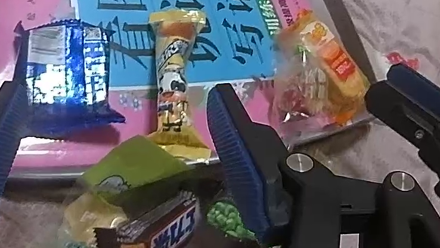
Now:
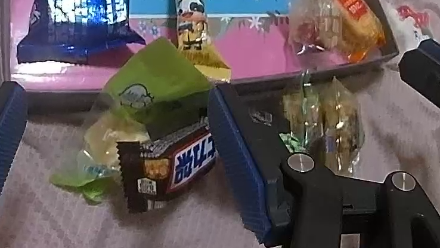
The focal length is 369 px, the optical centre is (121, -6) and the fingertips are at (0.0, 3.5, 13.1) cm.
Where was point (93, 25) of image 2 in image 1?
[72, 105]
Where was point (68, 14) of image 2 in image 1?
[46, 95]
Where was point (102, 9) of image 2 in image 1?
[81, 89]
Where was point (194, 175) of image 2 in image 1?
out of view
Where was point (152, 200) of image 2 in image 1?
out of view
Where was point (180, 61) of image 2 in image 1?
[157, 149]
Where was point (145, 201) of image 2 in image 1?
out of view
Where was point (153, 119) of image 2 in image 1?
[130, 200]
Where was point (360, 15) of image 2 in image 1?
[347, 76]
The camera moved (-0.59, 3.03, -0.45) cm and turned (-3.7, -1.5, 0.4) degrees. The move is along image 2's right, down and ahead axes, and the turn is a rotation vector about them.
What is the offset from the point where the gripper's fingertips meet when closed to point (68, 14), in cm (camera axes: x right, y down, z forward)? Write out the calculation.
Same point in image 1: (46, 95)
Lens distortion: small
With the camera's turn undone = (46, 95) rotated by (3.7, 1.5, -0.4) degrees = (58, 70)
Parallax in y = 70 - 14 = 56 px
Pixels from centre = 70 - (-6) = 76 px
Depth = (focal length × move down - pixels from centre × move ahead) / parallax = (369 × 3.03 - 76 × (-0.45)) / 56 = (1118.07 - (-34.2)) / 56 = 1152.27 / 56 = 20.6 cm
Right of the camera = (x - centre x) × depth / focal length = (68 - 121) × 20.6 / 369 = -3.0 cm
Down from the camera = (y - centre y) × depth / focal length = (14 - (-6)) × 20.6 / 369 = 1.1 cm
From the fingertips = (right, down, depth) - fingertips = (-3.0, 1.1, 20.6) - (0.0, 3.5, 13.1) = (-3.0, -2.4, 7.5) cm
If I closed now, would that point be between the fingertips? no
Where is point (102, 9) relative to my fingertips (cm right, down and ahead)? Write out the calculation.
Same point in image 1: (81, 89)
Lens distortion: small
With the camera's turn undone = (81, 89) rotated by (3.7, 1.5, -0.4) degrees = (92, 64)
Parallax in y = 64 - 9 = 55 px
Pixels from centre = 64 - (-6) = 70 px
Depth = (focal length × move down - pixels from centre × move ahead) / parallax = (369 × 3.03 - 70 × (-0.45)) / 55 = (1118.07 - (-31.5)) / 55 = 1149.57 / 55 = 20.9 cm
Right of the camera = (x - centre x) × depth / focal length = (102 - 121) × 20.9 / 369 = -1.1 cm
Down from the camera = (y - centre y) × depth / focal length = (9 - (-6)) × 20.9 / 369 = 0.8 cm
From the fingertips = (right, down, depth) - fingertips = (-1.1, 0.8, 20.9) - (0.0, 3.5, 13.1) = (-1.1, -2.7, 7.8) cm
If I closed now, would that point be between the fingertips? no
